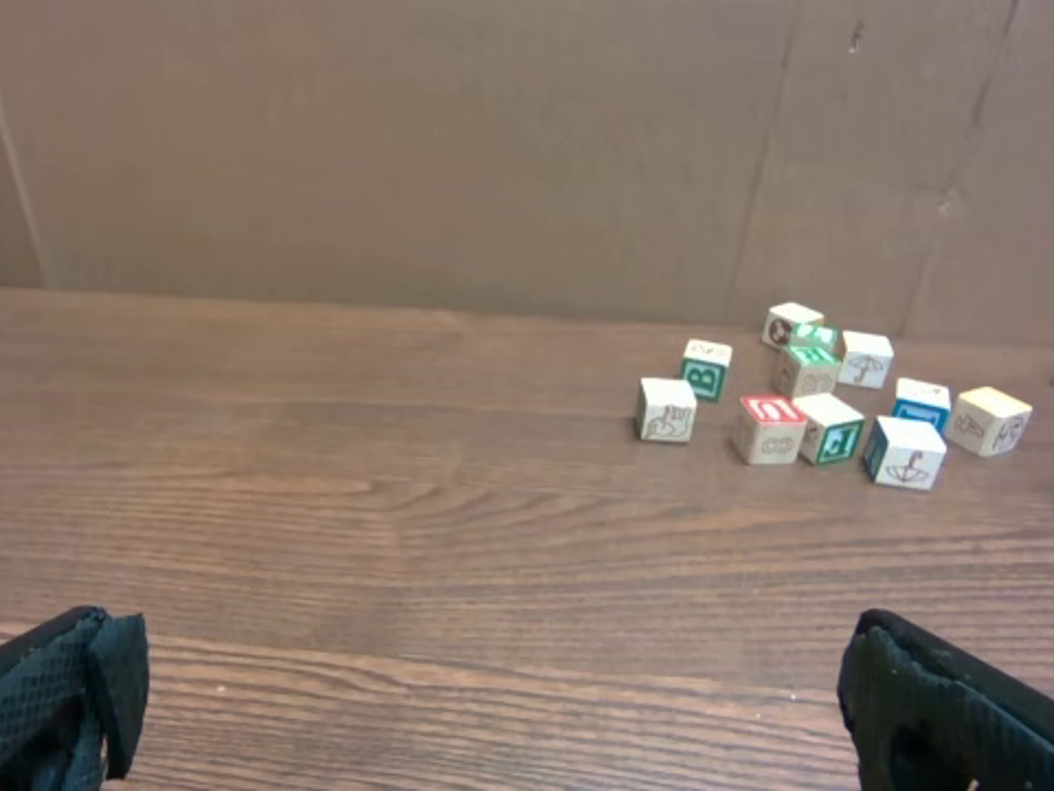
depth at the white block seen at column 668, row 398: 43.1 centimeters
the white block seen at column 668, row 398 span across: 3.4 centimeters
